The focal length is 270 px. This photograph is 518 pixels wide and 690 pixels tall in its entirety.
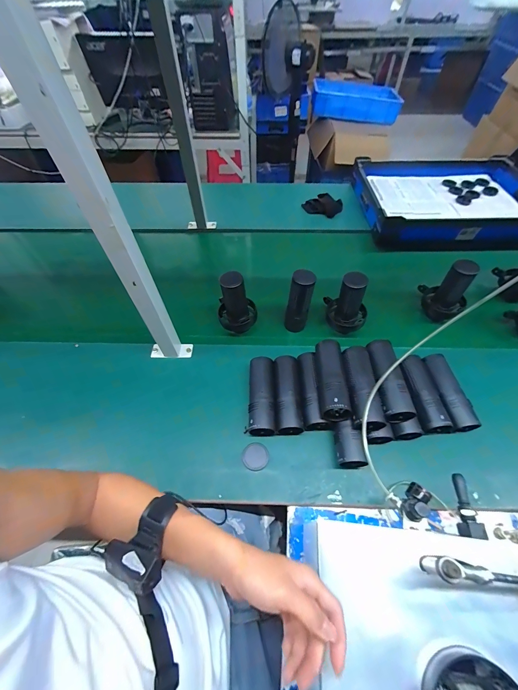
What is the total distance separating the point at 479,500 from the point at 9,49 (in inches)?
34.49

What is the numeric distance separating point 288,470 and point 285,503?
56 mm

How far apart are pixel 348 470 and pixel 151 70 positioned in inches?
76.93

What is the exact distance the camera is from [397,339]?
79.4 cm

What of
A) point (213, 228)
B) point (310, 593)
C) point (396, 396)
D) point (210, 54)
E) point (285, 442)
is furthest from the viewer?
point (210, 54)

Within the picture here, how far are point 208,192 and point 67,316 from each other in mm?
958

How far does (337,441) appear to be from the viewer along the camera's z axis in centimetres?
52.6

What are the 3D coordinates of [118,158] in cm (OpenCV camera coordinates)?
(-84.6, -112.0, 165.1)

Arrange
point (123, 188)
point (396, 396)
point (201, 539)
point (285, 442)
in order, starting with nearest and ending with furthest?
1. point (201, 539)
2. point (396, 396)
3. point (285, 442)
4. point (123, 188)

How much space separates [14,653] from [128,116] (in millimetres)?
2261

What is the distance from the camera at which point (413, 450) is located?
0.604 meters

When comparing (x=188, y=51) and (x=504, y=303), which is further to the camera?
(x=188, y=51)

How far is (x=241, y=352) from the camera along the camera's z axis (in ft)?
2.256

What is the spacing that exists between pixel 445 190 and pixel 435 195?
53 mm

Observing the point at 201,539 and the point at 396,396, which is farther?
the point at 396,396

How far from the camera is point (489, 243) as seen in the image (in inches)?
36.71

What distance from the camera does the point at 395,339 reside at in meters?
0.799

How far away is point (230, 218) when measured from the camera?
4.860 ft

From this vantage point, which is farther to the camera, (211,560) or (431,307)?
(431,307)

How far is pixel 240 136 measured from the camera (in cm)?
150.4

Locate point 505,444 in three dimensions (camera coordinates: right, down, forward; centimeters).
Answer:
(48.8, 19.7, 54.5)

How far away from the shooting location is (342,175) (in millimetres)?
2165

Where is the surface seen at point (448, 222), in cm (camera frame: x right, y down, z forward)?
(62.0, -40.0, 89.8)
